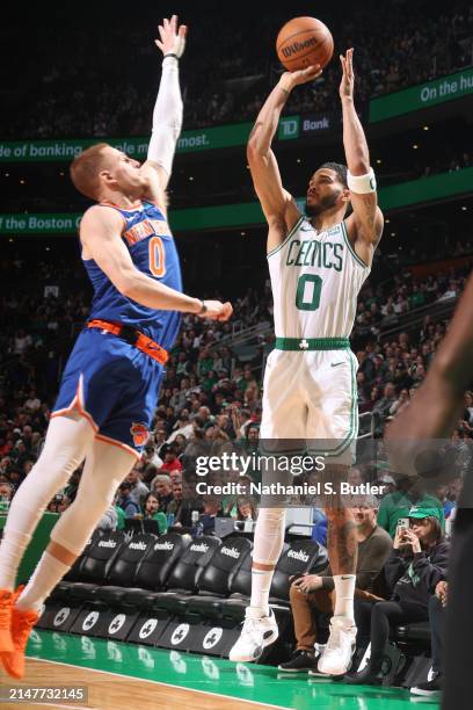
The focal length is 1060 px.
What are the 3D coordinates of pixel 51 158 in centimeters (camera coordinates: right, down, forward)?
(-471, -500, 2703)

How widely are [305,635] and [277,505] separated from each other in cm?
293

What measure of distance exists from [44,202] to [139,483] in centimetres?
2073

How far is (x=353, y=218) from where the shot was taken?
595 cm

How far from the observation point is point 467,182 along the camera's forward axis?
24.1 metres

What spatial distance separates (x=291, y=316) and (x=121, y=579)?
19.6 ft

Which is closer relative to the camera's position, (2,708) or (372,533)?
(2,708)

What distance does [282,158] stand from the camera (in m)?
28.5

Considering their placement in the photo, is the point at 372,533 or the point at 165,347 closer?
the point at 165,347

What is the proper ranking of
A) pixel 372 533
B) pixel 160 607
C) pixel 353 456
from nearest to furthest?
pixel 353 456 < pixel 372 533 < pixel 160 607

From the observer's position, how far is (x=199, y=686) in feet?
26.5

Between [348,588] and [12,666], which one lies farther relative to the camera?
[348,588]

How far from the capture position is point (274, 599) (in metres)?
9.23

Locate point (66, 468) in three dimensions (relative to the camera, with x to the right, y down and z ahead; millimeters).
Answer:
(-760, 506, 4750)

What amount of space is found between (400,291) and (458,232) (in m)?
7.45

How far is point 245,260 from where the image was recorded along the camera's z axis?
30047 millimetres

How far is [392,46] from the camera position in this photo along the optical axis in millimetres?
27250

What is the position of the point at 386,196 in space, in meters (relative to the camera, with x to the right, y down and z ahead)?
(3.61, -3.80, 25.52)

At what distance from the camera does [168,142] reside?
5.57 meters

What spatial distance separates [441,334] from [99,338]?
12988 mm

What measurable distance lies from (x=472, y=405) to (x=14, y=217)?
17268 mm

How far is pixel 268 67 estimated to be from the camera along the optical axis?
2998 cm

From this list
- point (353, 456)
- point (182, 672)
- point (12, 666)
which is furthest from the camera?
point (182, 672)
